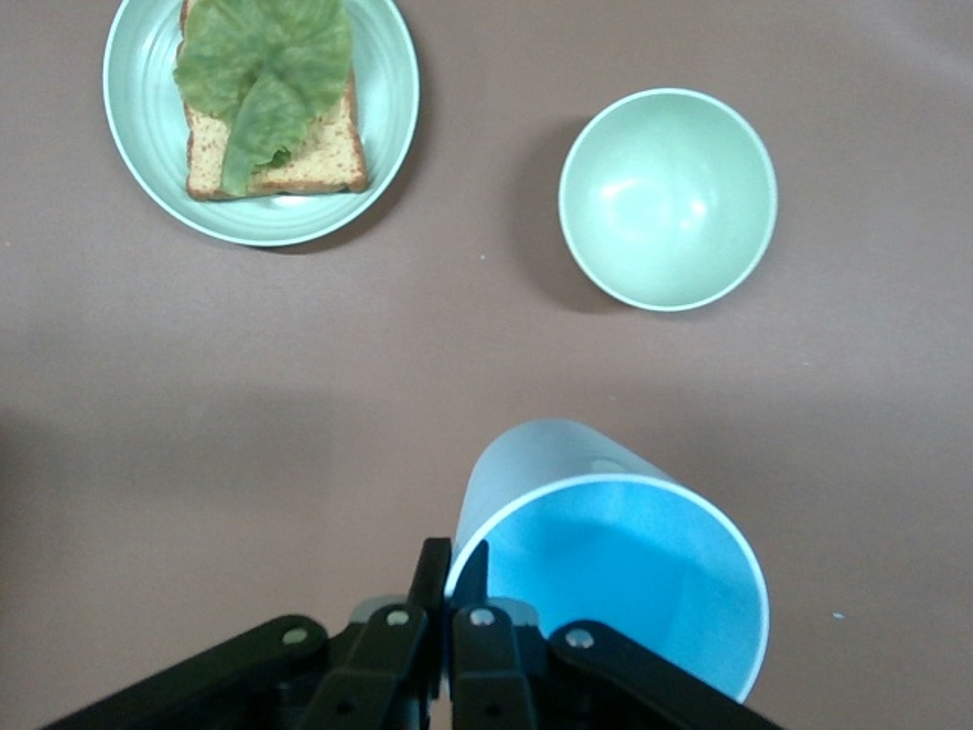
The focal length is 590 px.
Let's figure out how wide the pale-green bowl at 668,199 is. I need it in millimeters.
I'd estimate 135 mm.
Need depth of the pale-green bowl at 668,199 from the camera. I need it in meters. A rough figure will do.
I'd say 0.40 m.
